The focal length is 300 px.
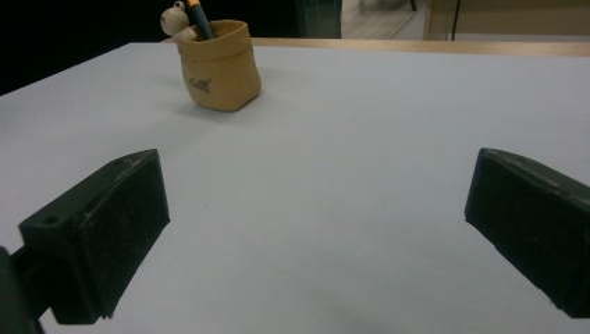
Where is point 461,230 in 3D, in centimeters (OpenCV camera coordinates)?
(9.4, 3.6, 16.9)

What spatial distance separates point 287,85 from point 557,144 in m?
0.26

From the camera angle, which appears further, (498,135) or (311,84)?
(311,84)

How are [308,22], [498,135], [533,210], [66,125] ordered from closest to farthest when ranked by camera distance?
[533,210], [498,135], [66,125], [308,22]

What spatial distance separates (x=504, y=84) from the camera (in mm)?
282

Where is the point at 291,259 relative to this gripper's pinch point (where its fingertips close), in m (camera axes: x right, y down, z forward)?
(-0.011, 0.047, 0.062)

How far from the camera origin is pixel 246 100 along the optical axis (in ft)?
1.09

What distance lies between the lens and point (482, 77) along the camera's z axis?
11.82 inches

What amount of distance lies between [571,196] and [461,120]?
207 mm

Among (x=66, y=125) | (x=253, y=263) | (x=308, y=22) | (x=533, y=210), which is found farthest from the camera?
(x=308, y=22)

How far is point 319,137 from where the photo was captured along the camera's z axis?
26.5 cm

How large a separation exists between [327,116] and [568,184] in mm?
231

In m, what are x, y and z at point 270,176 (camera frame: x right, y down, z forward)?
(-0.019, 0.007, 0.236)

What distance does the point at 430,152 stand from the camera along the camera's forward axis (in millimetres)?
225

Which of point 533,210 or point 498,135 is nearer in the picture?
point 533,210

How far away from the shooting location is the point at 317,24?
70.42 inches

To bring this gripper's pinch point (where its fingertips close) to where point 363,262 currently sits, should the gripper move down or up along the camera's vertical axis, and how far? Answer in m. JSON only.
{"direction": "down", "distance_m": 0.046}

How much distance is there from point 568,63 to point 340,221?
0.29m

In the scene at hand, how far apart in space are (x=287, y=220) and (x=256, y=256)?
3.1 cm

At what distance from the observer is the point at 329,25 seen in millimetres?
1937

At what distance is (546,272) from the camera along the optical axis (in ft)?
0.23

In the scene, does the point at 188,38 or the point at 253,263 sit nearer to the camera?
the point at 253,263

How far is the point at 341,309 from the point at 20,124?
1.556ft

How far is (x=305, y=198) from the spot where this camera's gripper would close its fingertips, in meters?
0.10

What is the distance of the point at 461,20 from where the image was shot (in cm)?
130.2

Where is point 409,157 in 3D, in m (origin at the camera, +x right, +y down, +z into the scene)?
(0.086, -0.007, 0.225)

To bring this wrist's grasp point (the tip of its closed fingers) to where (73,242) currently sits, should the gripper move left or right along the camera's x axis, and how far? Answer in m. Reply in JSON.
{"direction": "left", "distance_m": 0.050}
